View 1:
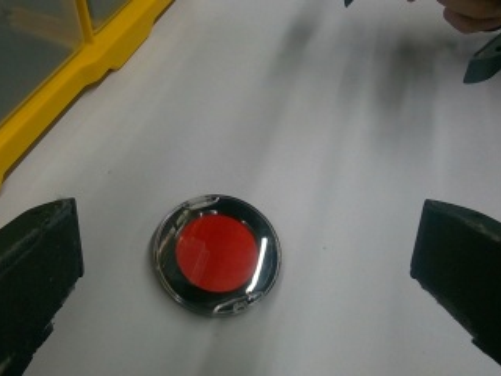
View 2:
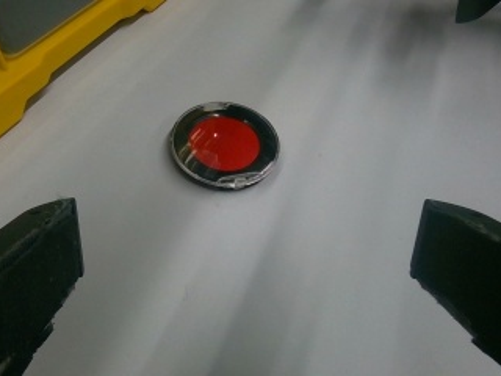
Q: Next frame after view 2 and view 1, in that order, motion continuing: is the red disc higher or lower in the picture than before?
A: Lower.
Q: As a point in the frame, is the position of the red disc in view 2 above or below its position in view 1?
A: Above.
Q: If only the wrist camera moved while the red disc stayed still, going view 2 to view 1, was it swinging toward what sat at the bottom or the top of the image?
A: The top.
